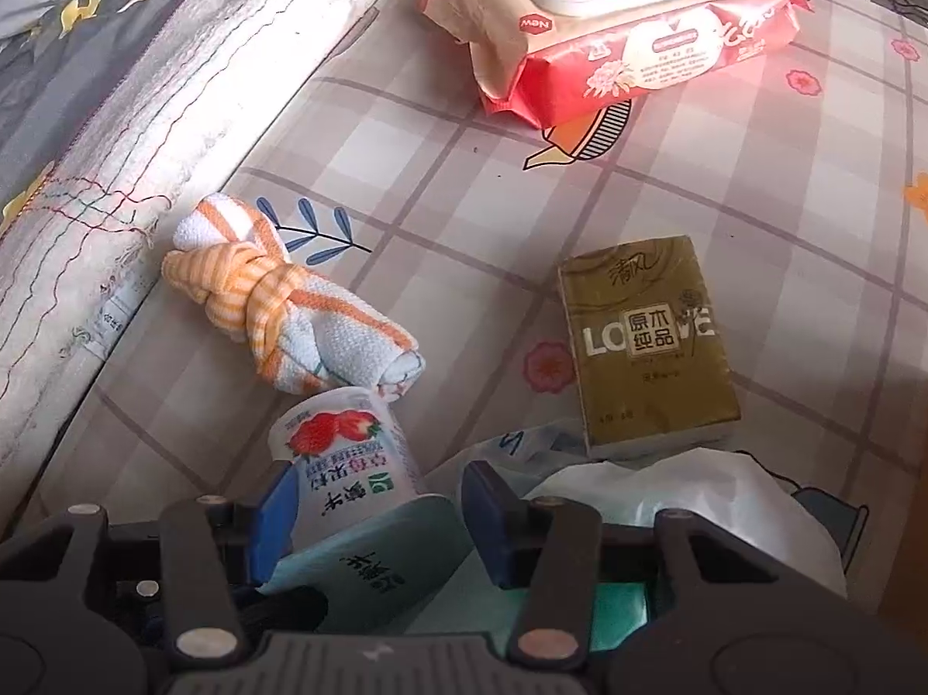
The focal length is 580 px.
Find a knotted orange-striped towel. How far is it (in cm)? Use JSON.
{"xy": [292, 316], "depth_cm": 22.2}
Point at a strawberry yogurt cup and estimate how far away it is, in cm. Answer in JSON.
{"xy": [346, 448], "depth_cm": 18.1}
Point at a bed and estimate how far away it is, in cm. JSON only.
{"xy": [60, 99], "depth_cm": 36.8}
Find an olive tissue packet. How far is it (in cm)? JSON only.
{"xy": [649, 347], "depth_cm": 18.2}
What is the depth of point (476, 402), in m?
0.226
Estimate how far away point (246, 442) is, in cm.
25.1
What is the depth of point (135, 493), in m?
0.257
